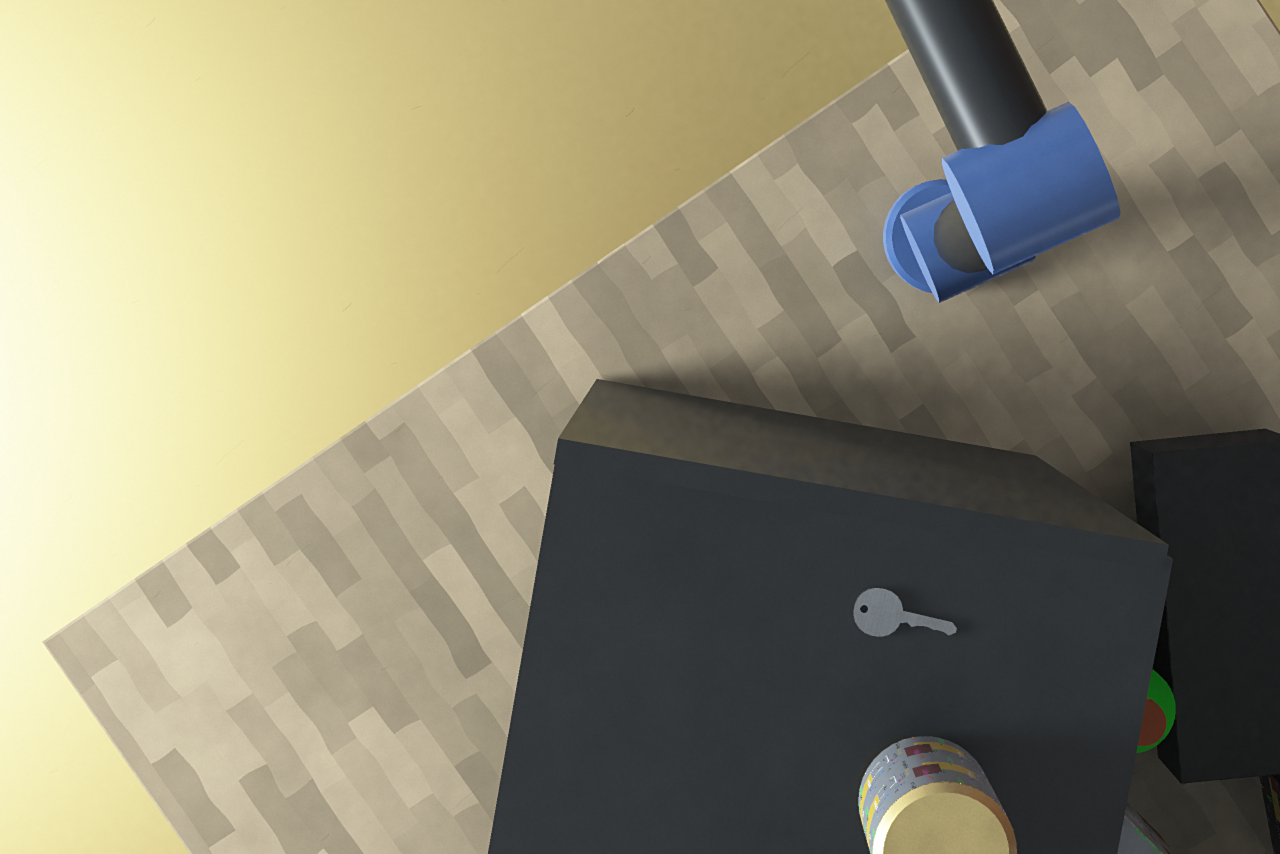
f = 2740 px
> Can you tell how much farther the camera is from point x=1003, y=290 than from the key at x=891, y=614? Tell me briefly.
1.7 feet, approximately.
> Point x=1188, y=503 closer than 3 feet to the lens? Yes or no?
no
> Figure out whether point x=1131, y=485 or point x=686, y=140 is nearer the camera. Tell me briefly.
Closer: point x=1131, y=485
> am i right that point x=110, y=380 is further from camera than point x=1274, y=580
Yes or no?
yes
